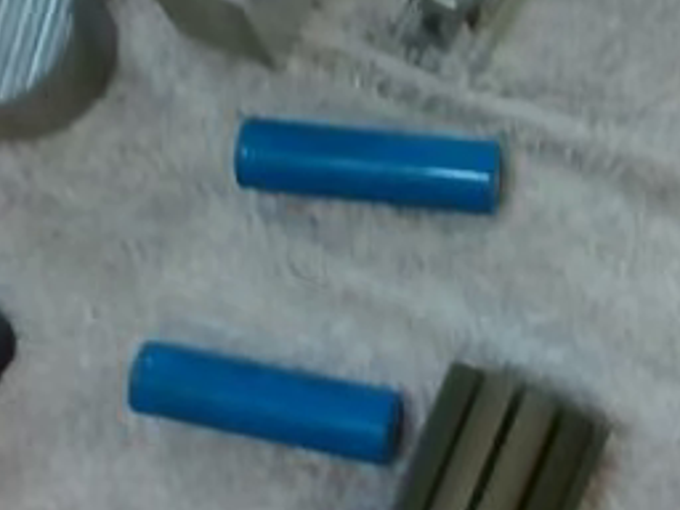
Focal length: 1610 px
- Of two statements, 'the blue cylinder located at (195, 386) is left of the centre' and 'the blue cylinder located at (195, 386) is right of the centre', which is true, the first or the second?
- the first
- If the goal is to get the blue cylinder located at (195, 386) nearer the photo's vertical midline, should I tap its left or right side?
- left
